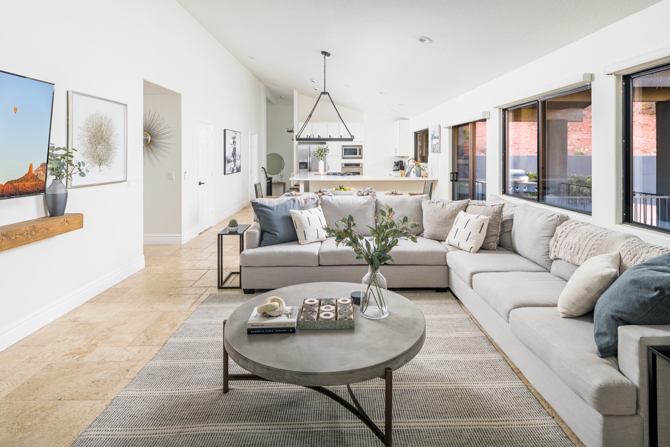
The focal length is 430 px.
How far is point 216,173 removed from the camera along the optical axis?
8312 millimetres

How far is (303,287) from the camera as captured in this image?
9.22ft

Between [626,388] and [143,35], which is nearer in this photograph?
[626,388]

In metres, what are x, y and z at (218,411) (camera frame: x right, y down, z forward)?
(-0.58, 0.94, 2.13)

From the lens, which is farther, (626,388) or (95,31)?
(95,31)

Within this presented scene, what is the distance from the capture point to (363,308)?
2.31 m

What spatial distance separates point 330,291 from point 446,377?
0.85 metres

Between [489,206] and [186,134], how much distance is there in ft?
15.3

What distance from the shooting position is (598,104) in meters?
3.34

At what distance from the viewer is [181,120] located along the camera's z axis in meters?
6.29

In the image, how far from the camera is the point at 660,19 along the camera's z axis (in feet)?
8.62

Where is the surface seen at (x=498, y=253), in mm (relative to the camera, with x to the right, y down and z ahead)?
(1444, 265, 3773)

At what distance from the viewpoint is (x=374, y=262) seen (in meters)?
2.21

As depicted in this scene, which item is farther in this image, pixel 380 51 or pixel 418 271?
pixel 380 51

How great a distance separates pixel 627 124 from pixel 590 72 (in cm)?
57

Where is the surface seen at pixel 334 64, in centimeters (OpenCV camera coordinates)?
(-1, -262, 706)

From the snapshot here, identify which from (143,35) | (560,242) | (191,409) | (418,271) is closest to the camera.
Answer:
(191,409)

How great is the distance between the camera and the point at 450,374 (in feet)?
8.19

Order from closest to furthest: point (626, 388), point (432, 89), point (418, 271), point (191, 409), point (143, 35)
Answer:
point (626, 388) < point (191, 409) < point (418, 271) < point (143, 35) < point (432, 89)

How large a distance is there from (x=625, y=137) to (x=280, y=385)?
9.70 feet

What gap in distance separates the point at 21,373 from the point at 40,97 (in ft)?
6.19

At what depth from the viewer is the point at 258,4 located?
515cm

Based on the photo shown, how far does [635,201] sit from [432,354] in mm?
1881
